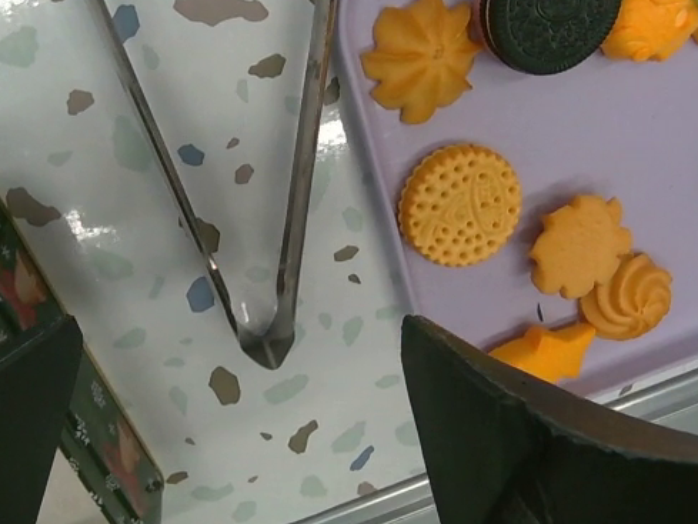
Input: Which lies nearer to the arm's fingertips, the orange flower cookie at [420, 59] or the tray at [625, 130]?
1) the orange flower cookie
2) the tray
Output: 1
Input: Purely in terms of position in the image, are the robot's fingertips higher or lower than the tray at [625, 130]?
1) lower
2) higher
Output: 1
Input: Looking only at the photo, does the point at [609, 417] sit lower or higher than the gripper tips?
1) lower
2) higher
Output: 1
